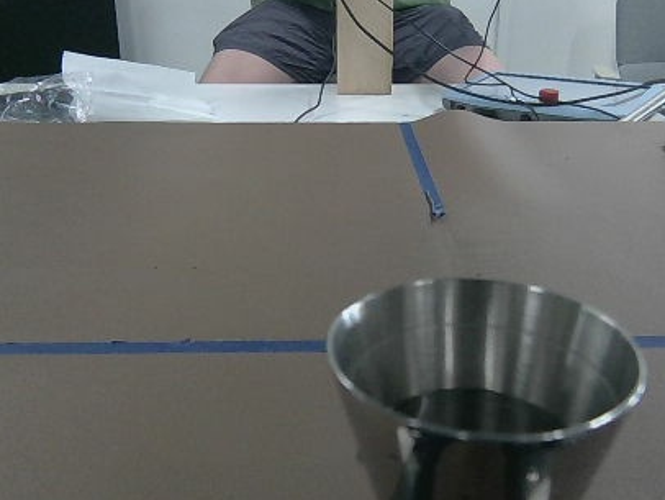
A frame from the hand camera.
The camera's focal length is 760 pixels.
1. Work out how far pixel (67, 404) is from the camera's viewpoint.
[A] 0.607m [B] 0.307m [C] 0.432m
B
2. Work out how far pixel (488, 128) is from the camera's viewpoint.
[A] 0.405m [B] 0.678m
B
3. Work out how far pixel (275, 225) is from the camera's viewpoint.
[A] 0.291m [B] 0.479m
B
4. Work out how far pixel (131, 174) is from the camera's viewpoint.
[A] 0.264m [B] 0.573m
B
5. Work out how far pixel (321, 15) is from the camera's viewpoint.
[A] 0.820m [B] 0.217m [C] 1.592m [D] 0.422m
C
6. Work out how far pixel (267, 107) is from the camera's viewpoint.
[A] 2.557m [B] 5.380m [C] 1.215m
C
